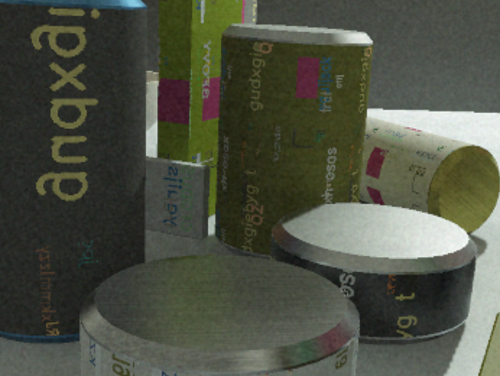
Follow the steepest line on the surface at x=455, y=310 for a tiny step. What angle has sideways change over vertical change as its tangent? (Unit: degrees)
0
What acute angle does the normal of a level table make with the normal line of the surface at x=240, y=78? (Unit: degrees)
90
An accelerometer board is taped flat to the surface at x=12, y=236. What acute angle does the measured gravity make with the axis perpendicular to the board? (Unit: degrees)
90
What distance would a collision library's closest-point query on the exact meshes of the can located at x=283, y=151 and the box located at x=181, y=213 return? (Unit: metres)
0.004
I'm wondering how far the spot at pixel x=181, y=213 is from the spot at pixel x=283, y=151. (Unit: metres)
0.077
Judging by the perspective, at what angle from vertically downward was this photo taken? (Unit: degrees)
76
